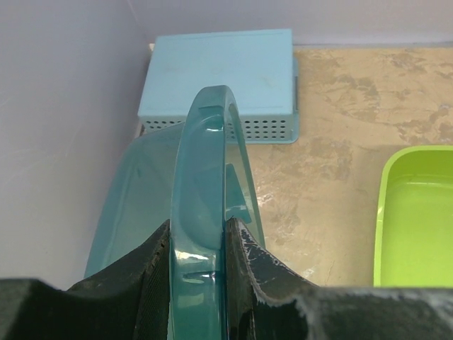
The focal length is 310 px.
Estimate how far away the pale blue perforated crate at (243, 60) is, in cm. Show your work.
Actual span ≈ 26.9 cm
Edge pixels: (144, 86), (296, 86)
Span in pixels = 296 − 144 = 152 px
Distance = focal length × actual span / span in pixels = 310 × 26.9 / 152 = 54.9 cm
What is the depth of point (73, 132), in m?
0.475
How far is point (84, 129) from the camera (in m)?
0.503
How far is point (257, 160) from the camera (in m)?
0.553
